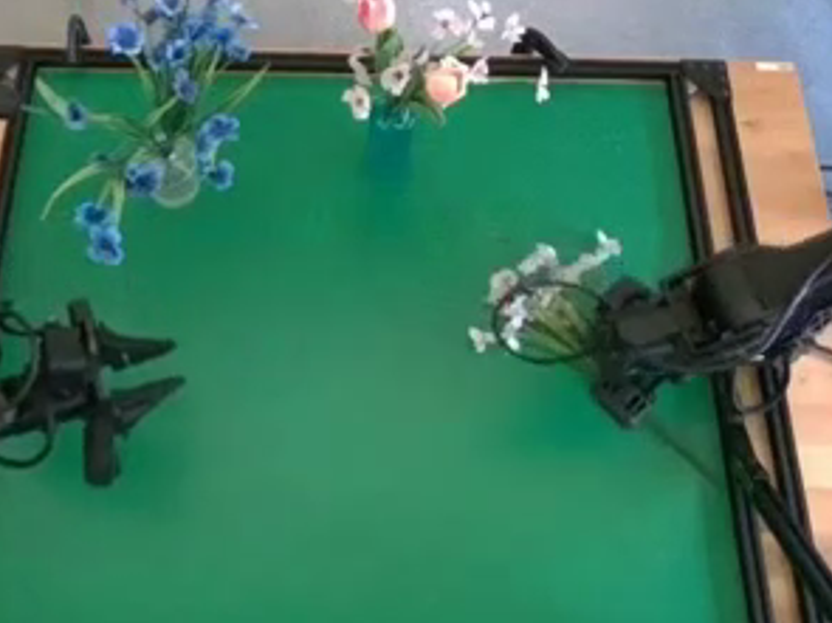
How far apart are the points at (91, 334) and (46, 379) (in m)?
0.105
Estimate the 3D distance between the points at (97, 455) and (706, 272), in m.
0.560
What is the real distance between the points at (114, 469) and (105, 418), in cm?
4.7
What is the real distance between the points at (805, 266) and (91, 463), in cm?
64.0
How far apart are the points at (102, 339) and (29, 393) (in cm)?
8.4
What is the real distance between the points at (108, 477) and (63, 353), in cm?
12.5
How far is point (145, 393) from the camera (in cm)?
86.7
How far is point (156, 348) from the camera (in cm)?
90.2
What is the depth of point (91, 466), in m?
0.810
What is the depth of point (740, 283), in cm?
75.8
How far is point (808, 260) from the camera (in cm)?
74.6
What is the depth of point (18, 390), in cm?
84.9
